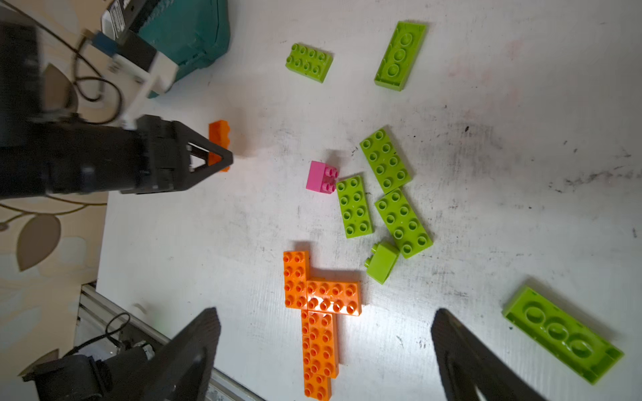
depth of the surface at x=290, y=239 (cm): 30.3
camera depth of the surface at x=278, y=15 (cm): 34.6
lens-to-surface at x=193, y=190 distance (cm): 39.3
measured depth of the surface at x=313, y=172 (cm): 26.0
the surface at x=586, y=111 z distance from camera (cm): 19.1
